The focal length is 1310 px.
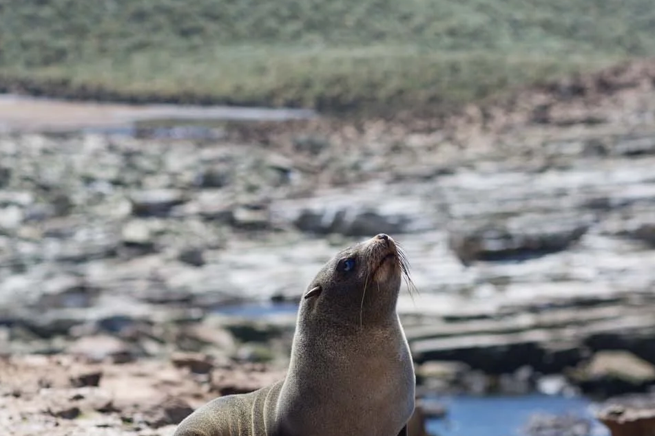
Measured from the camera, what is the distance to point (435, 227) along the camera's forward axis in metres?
22.7

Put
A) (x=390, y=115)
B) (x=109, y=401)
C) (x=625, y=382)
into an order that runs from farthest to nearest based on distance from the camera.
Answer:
(x=390, y=115) → (x=625, y=382) → (x=109, y=401)

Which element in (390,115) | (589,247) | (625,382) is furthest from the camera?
(390,115)

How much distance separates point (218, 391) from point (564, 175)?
16.2 meters

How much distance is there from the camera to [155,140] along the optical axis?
33.0m

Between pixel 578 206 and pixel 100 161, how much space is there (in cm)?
1140

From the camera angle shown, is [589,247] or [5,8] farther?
[5,8]

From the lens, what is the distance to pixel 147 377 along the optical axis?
1025 cm

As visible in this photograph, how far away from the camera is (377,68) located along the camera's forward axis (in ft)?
151

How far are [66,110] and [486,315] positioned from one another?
25147 millimetres

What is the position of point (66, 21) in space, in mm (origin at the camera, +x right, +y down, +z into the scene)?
(-10703, -8060, 54154)

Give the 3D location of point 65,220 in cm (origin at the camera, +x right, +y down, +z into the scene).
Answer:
(-483, 5, 2428)

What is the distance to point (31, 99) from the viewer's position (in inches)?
1760

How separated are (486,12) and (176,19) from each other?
623 inches

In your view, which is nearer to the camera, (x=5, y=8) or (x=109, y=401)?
(x=109, y=401)

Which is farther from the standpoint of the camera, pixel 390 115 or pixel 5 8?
pixel 5 8

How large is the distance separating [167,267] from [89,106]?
23.1 m

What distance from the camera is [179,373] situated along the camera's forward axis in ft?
34.9

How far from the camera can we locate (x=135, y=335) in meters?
16.8

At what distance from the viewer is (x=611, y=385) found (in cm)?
1731

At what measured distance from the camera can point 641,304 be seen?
18837 millimetres

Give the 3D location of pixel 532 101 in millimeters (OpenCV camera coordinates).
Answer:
(5434, -3090, 34686)

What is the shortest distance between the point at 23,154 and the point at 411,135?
947 centimetres
